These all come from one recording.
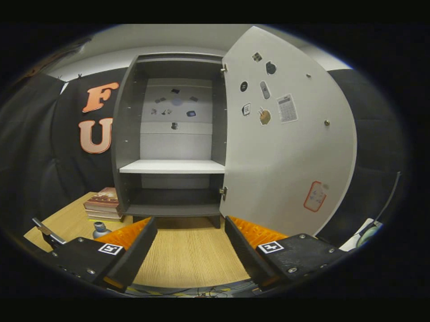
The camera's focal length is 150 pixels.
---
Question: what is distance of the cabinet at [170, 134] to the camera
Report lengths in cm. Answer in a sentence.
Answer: From the lens, the cabinet at [170, 134] is about 70.8 centimeters away.

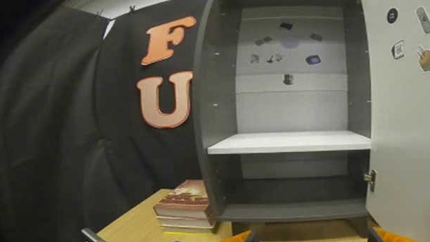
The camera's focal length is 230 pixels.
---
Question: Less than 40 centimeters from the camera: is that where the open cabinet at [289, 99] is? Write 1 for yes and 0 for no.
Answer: 0

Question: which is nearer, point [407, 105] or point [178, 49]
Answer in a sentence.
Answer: When point [407, 105] and point [178, 49] are compared by distance to the camera, the closer is point [407, 105].

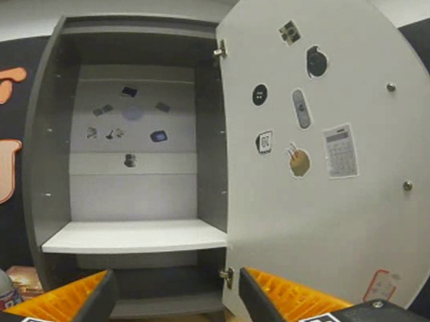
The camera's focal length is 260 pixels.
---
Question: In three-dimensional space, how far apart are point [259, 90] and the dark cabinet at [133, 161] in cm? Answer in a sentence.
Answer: Going straight from point [259, 90] to the dark cabinet at [133, 161] covers 47.4 centimeters.

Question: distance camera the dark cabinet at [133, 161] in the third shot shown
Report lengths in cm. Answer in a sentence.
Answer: Relative to the camera, the dark cabinet at [133, 161] in the third shot shown sits at a depth of 72.2 centimeters.

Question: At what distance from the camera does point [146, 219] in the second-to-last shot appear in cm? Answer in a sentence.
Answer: The depth of point [146, 219] in the second-to-last shot is 78.1 centimeters.

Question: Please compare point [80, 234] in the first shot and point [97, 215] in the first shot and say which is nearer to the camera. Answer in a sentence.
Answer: From the camera's viewpoint, the closer of point [80, 234] in the first shot and point [97, 215] in the first shot is point [80, 234] in the first shot.

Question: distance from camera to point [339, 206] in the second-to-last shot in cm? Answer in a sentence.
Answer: Looking through the camera, point [339, 206] in the second-to-last shot is about 50.6 centimeters away.

